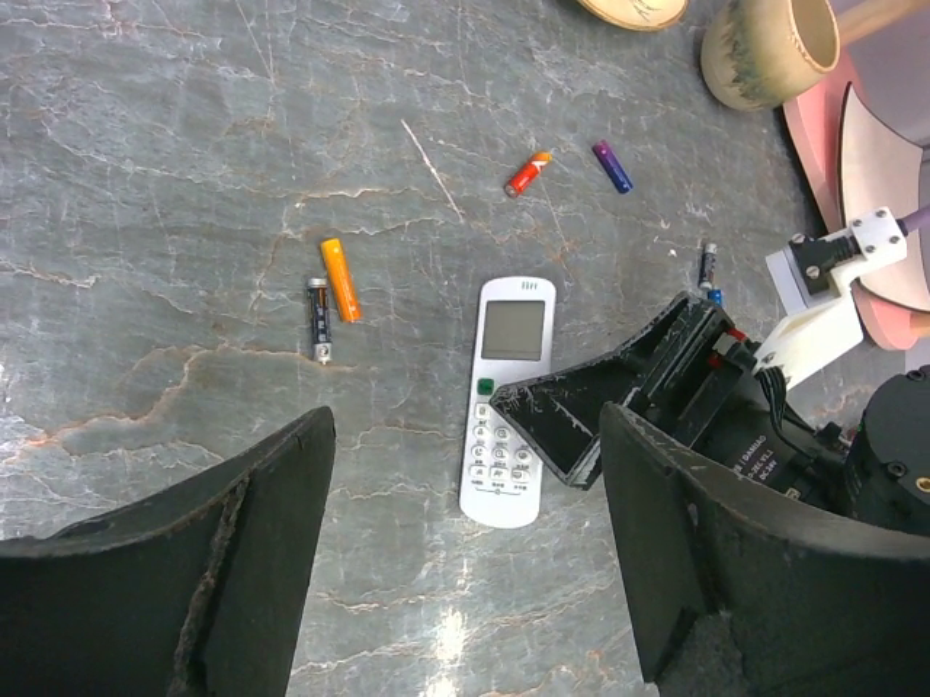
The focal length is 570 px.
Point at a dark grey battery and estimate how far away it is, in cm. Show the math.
Position in the image: (317, 298)
Edge pixels: (316, 278), (323, 364)
Size in pixels = sqrt((323 - 316)^2 + (364 - 278)^2) = 86 px
Physical size ≈ 4.3 cm
Depth = focal length * physical size / size in pixels = 570 * 4.3 / 86 = 28.5 cm
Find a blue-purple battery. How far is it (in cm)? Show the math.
Position in the image: (605, 156)
Edge pixels: (597, 142), (628, 191)
Size in pixels = sqrt((628 - 597)^2 + (191 - 142)^2) = 58 px
Physical size ≈ 4.4 cm
Depth = focal length * physical size / size in pixels = 570 * 4.4 / 58 = 43.2 cm
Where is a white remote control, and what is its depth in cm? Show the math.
Position in the image: (502, 472)
Edge pixels: (497, 527), (517, 275)
Size in pixels = sqrt((517 - 497)^2 + (527 - 275)^2) = 253 px
Physical size ≈ 14.8 cm
Depth = focal length * physical size / size in pixels = 570 * 14.8 / 253 = 33.3 cm
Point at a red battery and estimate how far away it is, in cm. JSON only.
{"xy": [531, 170], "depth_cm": 37.6}
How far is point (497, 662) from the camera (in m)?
0.34
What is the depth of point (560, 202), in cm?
40.2
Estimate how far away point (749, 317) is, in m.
0.53
